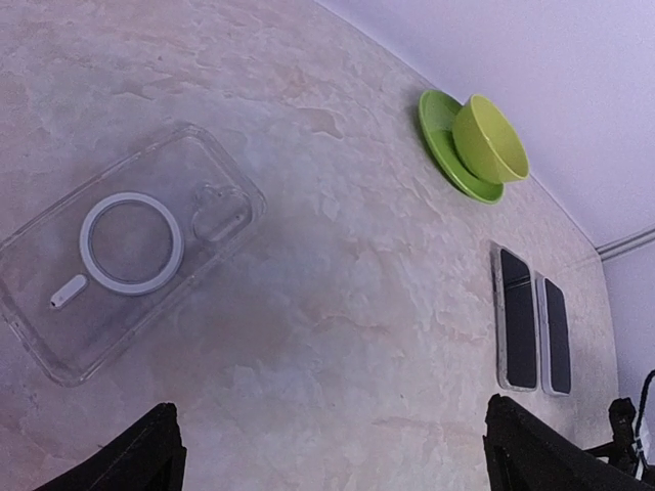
The green plate near 437,107, left of the hand or right of it? Tell me briefly. The answer is right.
my fingertips and the phone near 517,365: how far apart? Tell me briefly. Close to 289 mm.
how far ahead of the gripper tips is the green plate near 437,107 along its axis
Tell me briefly. 349 mm or so.
In the wrist camera's image, what's the vertical gap between the green plate near 437,107 and the gripper's pointing direction? Tell me briefly. Estimate: 61 mm up.
